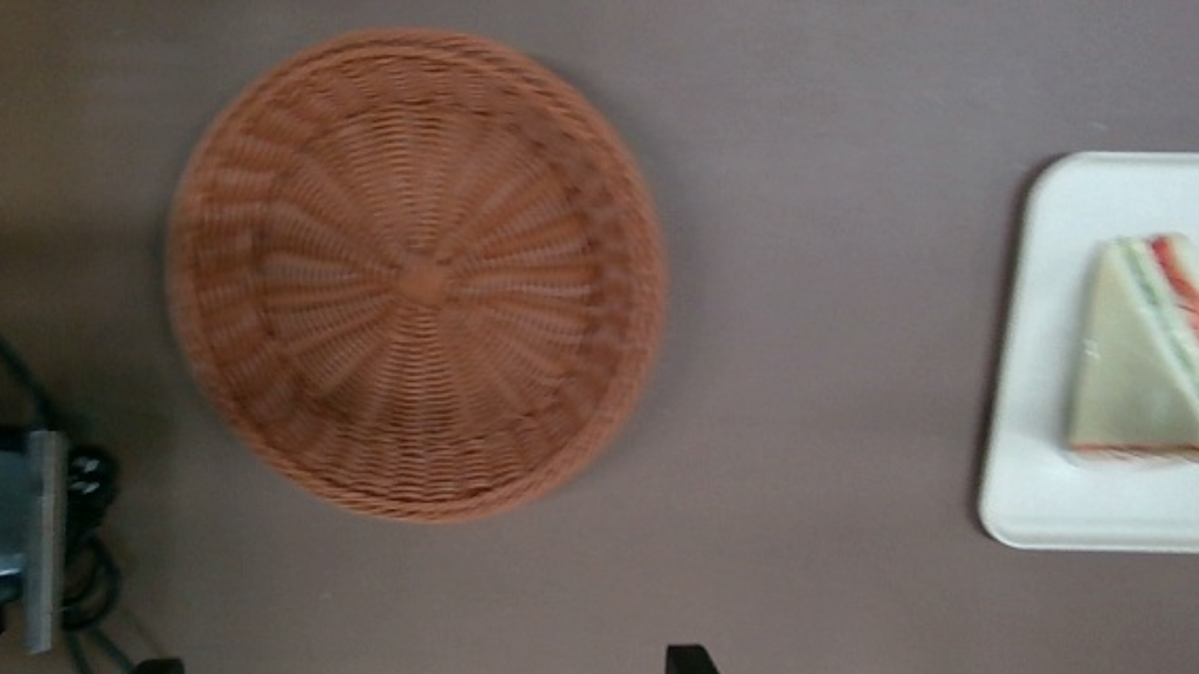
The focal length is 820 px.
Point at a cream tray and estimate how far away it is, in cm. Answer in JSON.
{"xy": [1054, 482], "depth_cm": 56.0}
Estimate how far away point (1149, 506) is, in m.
0.563
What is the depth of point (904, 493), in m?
0.569
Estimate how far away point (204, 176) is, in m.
0.475
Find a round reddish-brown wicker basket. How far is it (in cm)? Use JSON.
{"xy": [419, 271], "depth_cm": 52.2}
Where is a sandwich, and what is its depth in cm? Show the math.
Pixel: (1147, 356)
Endpoints: (1142, 456), (1153, 236)
Span in pixels = sqrt((1153 - 1142)^2 + (456 - 236)^2) = 220 px
True span ≈ 14.6 cm
Depth = focal length * true span / span in pixels = 820 * 14.6 / 220 = 54.4 cm
